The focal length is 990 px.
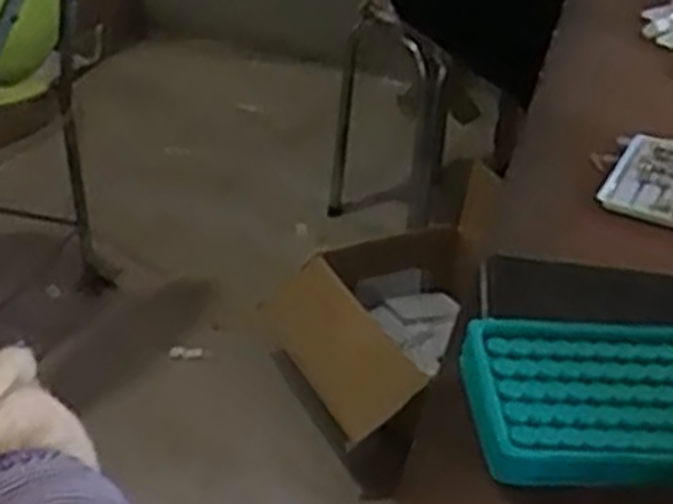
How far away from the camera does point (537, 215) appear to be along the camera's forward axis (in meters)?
0.84

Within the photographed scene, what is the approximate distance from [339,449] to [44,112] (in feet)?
2.66

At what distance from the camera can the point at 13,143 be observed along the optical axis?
5.991 ft

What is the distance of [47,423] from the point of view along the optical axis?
387 mm

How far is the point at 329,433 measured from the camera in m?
1.62

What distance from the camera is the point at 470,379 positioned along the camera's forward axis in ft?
1.69

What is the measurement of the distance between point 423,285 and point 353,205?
682mm

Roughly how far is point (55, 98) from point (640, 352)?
1473mm

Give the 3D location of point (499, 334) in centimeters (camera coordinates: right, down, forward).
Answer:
(8.7, 4.4, 52.9)

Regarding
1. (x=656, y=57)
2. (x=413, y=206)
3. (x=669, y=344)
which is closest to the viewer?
(x=669, y=344)

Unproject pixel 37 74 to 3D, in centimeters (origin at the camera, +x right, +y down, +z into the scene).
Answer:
(-49.7, -29.4, 165.7)

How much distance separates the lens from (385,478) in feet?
5.05

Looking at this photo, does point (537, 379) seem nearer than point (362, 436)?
Yes

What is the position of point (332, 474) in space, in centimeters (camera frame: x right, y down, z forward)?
(-0.7, 36.4, 161.7)

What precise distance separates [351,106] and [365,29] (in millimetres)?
281

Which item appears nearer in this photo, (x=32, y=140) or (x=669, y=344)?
(x=669, y=344)

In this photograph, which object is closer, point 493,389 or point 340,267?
point 493,389

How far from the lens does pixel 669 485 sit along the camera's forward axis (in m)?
0.47

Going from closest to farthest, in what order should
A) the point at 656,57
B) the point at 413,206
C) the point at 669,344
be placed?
1. the point at 669,344
2. the point at 656,57
3. the point at 413,206

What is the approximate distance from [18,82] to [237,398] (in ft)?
2.16

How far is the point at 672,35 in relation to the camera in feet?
3.70

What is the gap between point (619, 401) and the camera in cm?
50.4

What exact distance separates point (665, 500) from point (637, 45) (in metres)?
0.78
